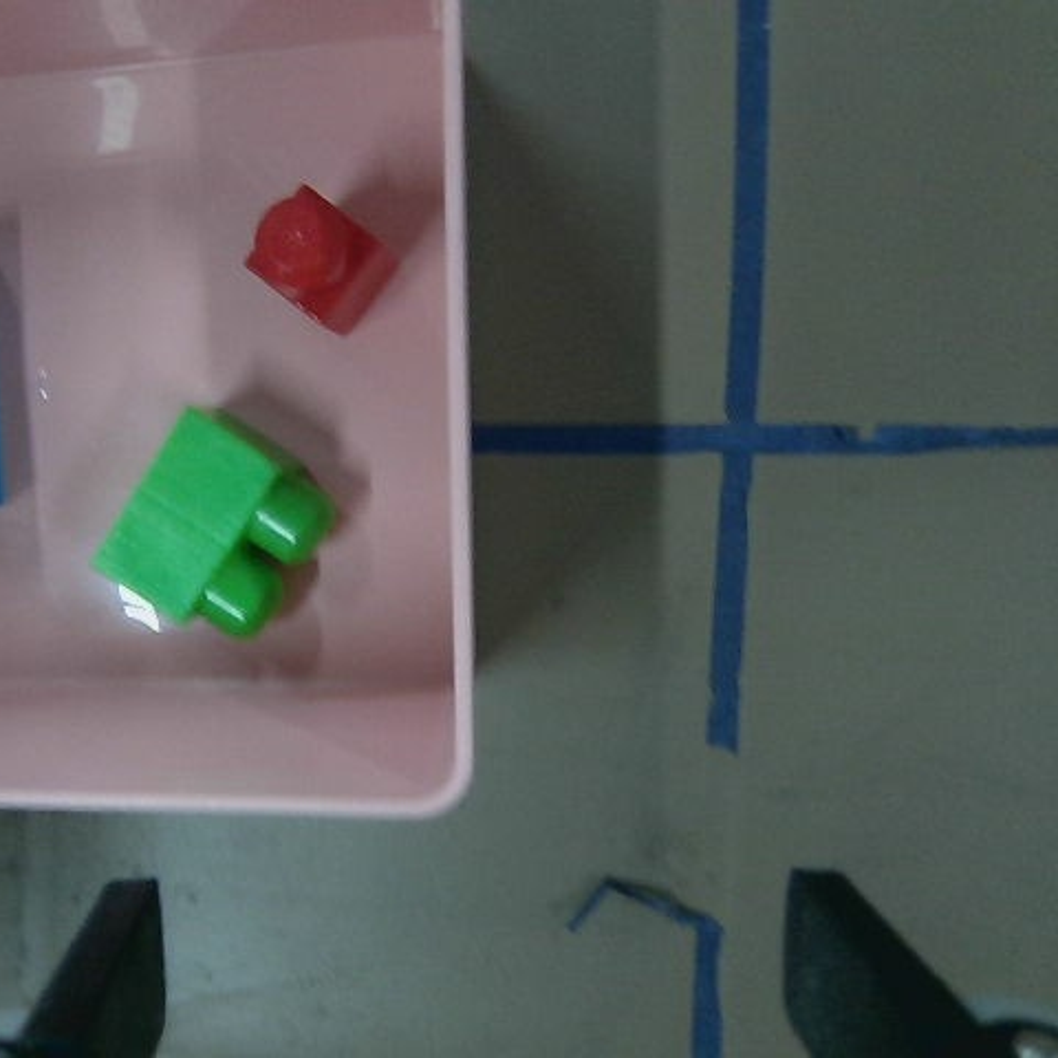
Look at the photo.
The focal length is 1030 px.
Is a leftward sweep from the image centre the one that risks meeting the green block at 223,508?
yes
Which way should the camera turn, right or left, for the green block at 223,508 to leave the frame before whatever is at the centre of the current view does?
right
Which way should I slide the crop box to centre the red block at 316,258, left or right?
left
